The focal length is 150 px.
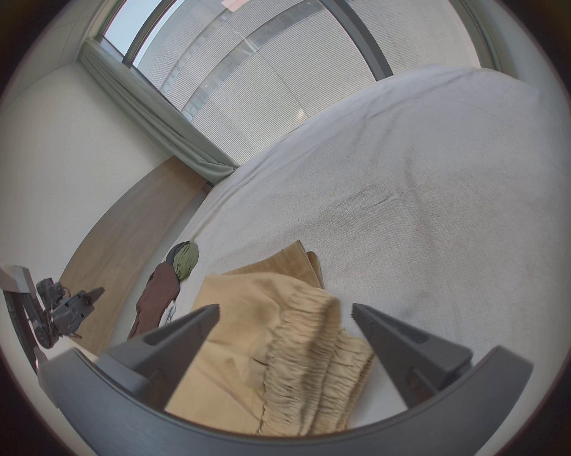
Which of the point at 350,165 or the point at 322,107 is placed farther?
the point at 322,107

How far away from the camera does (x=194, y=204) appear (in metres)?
1.14

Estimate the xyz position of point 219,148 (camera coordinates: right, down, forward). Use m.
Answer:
(-0.521, -0.647, 1.094)

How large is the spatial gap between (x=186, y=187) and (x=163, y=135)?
0.48 m

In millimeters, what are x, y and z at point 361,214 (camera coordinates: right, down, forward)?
(84, -15, 157)

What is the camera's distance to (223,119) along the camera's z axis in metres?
1.00

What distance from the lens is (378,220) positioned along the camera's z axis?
139 mm

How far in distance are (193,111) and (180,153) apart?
0.36m

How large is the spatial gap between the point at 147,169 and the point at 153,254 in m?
0.66

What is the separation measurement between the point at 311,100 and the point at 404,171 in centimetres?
110.8

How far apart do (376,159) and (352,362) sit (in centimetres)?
24.4

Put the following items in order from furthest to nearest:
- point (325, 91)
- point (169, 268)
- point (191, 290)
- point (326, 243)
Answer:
point (325, 91) > point (169, 268) > point (191, 290) > point (326, 243)

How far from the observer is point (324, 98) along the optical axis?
33.66 inches

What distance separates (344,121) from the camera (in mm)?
394

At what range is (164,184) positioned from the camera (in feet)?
3.11

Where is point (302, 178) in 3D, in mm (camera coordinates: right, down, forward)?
(36, -102, 305)

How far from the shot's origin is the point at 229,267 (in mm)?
265

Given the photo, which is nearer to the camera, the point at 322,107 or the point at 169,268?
the point at 169,268

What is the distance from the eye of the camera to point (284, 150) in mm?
577

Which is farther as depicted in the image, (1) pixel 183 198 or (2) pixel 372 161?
(1) pixel 183 198

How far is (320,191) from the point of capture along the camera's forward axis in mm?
236

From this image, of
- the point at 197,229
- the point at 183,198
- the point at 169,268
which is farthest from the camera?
the point at 183,198

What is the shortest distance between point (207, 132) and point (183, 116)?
0.776 ft
